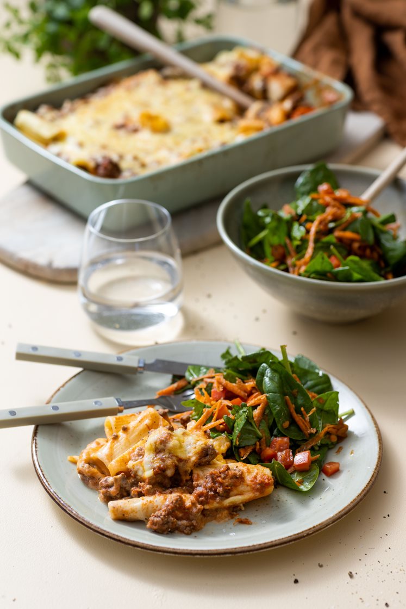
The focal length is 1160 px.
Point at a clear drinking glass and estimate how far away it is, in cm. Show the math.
Position in the image: (132, 272)
Opposite edges: (123, 199), (139, 344)
Span in pixels = sqrt((139 - 123)**2 + (344 - 199)**2) = 146 px
Real span ~ 13.3 cm
Distance = focal length * real span / span in pixels = 1160 * 13.3 / 146 = 105.7 cm
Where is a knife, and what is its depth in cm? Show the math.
Position in the image: (98, 360)
Opposite edges: (16, 351), (192, 365)
Span in pixels = sqrt((192 - 16)**2 + (365 - 351)**2) = 177 px
Real span ~ 14.2 cm
Distance = focal length * real span / span in pixels = 1160 * 14.2 / 177 = 93.1 cm
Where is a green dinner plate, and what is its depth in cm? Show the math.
Position in the image: (214, 536)
Opposite edges: (32, 446), (368, 490)
Span in pixels = sqrt((368 - 32)**2 + (490 - 446)**2) = 339 px
Real span ~ 24.4 cm
Distance = focal length * real span / span in pixels = 1160 * 24.4 / 339 = 83.5 cm
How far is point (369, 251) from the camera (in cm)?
102.1
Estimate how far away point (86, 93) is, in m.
1.396
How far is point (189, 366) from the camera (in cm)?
93.8
